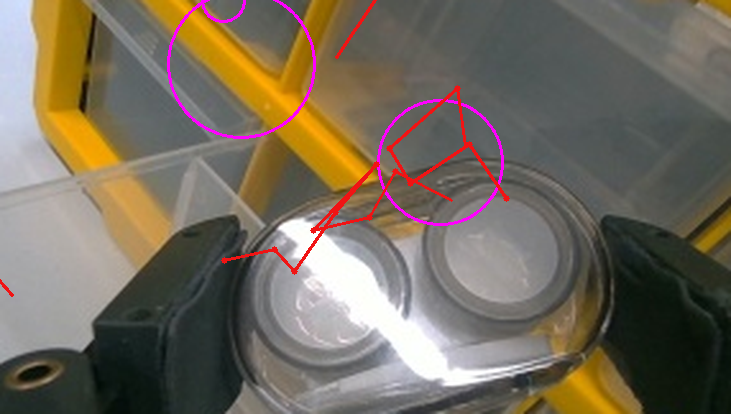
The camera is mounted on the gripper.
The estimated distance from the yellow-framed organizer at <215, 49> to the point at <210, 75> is 1 cm.
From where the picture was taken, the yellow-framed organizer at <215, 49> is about 20 cm away.
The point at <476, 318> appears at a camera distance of 8 cm.
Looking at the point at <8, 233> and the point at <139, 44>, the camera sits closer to the point at <8, 233>.
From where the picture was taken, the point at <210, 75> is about 20 cm away.
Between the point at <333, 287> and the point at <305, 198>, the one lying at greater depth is the point at <305, 198>.
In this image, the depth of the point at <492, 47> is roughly 14 cm.
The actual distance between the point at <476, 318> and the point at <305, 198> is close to 12 cm.
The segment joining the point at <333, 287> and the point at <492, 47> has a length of 9 cm.
